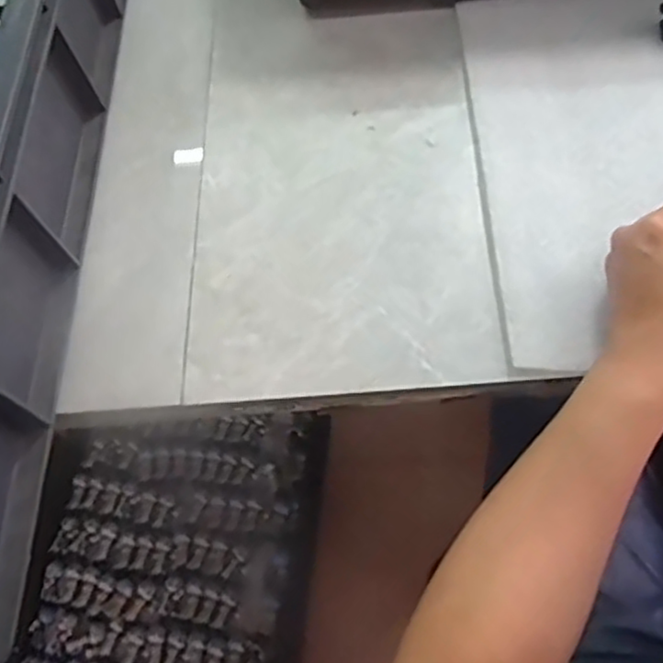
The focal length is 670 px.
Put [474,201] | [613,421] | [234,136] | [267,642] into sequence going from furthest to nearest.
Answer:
1. [267,642]
2. [234,136]
3. [474,201]
4. [613,421]

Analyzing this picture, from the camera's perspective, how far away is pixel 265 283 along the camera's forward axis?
16.94 inches

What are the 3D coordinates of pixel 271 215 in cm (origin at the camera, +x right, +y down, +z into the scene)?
(-4.1, -8.0, 45.4)

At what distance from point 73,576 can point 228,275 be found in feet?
2.653

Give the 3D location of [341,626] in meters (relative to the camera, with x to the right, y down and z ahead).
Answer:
(0.014, 0.392, 0.960)

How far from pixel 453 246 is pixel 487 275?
3.1cm

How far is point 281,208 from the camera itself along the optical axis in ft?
1.496

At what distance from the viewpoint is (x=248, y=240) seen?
44.5cm

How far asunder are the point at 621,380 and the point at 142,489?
0.925 m

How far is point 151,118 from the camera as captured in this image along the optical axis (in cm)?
50.2

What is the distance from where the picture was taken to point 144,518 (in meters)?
1.095

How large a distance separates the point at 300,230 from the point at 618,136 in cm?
22.8

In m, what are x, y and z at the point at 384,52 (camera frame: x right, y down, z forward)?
(0.042, -0.222, 0.511)

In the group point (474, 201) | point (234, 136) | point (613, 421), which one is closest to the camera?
point (613, 421)

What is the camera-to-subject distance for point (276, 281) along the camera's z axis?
1.410 ft

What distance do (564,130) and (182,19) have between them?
0.328 meters

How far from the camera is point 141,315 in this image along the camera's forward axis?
0.428m

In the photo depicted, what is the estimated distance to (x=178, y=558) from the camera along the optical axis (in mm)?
1062

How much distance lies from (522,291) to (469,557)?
0.156 m

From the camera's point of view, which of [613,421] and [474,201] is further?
[474,201]

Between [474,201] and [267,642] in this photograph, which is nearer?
[474,201]

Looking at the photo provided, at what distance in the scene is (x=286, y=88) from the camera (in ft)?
1.644

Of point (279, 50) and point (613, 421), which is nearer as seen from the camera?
point (613, 421)
